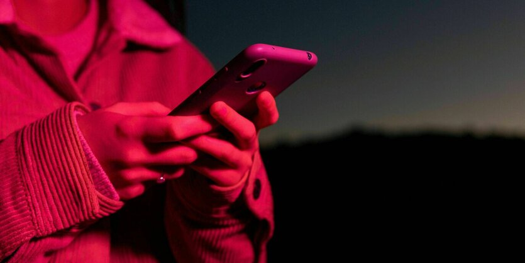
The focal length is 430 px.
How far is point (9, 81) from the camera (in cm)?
45.8
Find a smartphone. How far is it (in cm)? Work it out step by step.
Position in the image: (249, 79)
Edge pixels: (169, 114), (312, 53)
Size in the image = sqrt((312 - 169)^2 + (114 - 53)^2) = 155 px
Real size: about 12.5 cm
Depth = focal length * real size / size in the image = 430 * 12.5 / 155 = 34.7 cm
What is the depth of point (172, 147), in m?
0.361
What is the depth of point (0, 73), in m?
0.457
